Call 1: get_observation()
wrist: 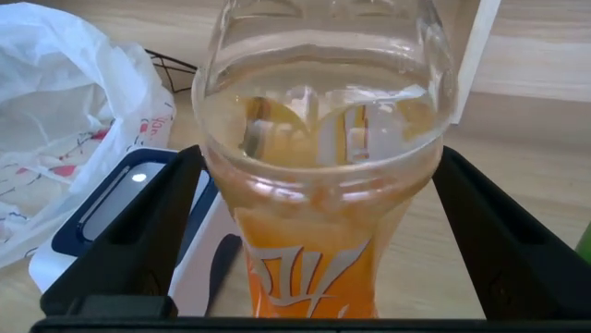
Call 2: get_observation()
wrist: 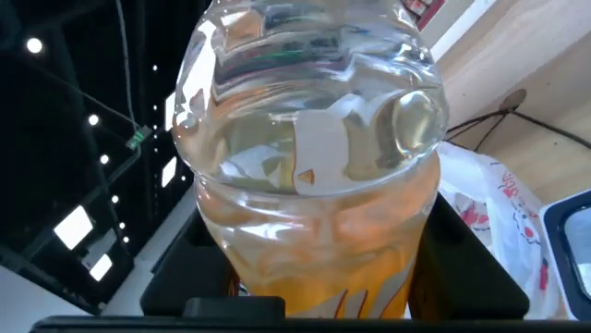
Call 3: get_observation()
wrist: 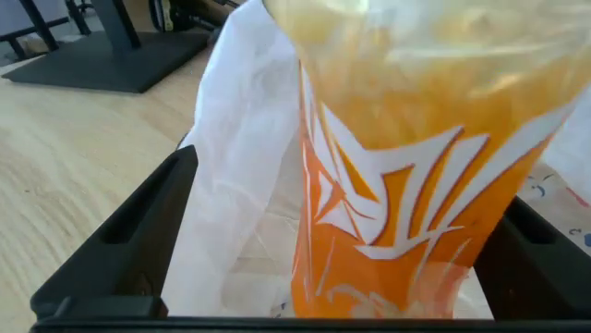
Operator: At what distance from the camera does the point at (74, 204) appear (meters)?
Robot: 0.224
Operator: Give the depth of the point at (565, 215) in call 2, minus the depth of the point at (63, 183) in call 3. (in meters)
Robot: 0.059
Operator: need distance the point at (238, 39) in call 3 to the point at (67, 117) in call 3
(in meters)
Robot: 0.271
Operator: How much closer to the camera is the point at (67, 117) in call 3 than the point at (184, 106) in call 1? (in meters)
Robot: 0.142
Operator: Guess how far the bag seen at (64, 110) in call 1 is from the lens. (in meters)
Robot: 0.421
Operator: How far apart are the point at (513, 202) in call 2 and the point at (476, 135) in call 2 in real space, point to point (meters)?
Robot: 0.258
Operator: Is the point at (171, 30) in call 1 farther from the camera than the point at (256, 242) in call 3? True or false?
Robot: true
